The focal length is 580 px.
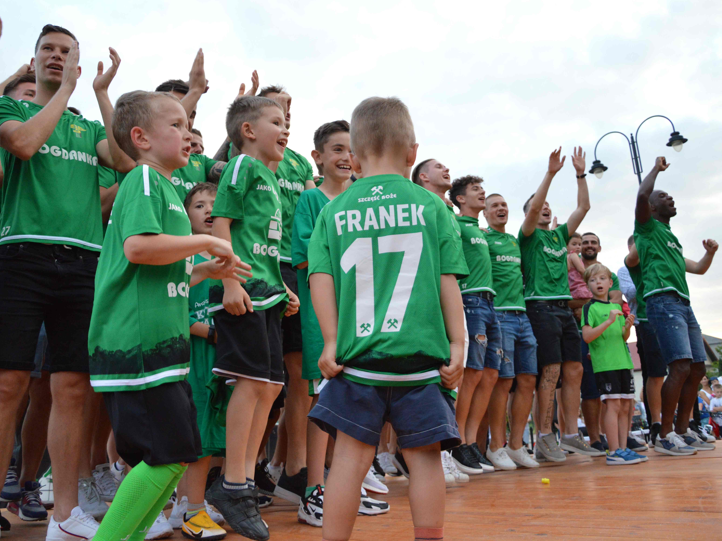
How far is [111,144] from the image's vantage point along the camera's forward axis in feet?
9.62

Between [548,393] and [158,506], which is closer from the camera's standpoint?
[158,506]

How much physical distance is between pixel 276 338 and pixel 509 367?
110 inches

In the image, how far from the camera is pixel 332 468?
73.7 inches

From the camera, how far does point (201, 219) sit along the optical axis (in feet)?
11.2

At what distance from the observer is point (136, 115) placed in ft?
7.47

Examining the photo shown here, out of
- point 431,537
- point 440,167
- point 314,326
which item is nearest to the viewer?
point 431,537

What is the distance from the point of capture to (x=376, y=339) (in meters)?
1.87

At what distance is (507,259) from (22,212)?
3.99 metres

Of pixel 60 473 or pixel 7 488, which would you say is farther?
pixel 7 488

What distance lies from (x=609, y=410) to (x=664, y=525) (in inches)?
115

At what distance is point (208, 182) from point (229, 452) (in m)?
2.00

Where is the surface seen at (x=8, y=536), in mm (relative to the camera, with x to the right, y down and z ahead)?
(-1643, 1242, 2704)

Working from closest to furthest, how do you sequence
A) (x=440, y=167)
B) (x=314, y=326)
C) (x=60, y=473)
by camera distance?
(x=60, y=473) → (x=314, y=326) → (x=440, y=167)

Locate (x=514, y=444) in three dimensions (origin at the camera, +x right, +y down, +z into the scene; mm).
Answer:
(1346, 1527, 5083)

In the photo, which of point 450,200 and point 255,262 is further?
point 450,200

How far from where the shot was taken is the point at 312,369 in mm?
3111

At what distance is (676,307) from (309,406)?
4.00 metres

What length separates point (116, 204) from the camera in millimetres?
2175

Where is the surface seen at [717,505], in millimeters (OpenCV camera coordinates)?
(1622, 1071, 2640)

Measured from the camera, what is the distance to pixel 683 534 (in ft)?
7.10

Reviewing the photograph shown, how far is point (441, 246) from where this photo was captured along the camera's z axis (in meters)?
2.03

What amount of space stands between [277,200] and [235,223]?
276mm
